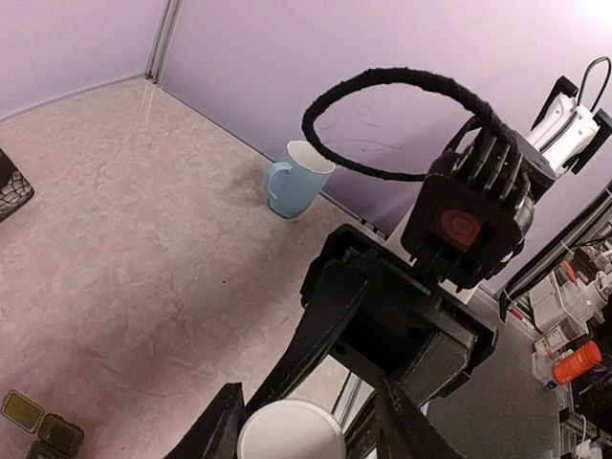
Can you tell how far point (74,327) is from the camera in millimetres?
=> 289 millimetres
I'm wondering how far the white bottle at (292,433) is from point (466,411). (Unit: millimetres)
=> 487 millimetres
Camera-to-point (493,206) range in millimetres?
=> 82 millimetres
Which one is less deep in the scene, point (310,74) or the white bottle at (292,433)?
=> The white bottle at (292,433)
Quick one: point (393,312) nearer the lens than point (130,240)? Answer yes or no.
=> Yes
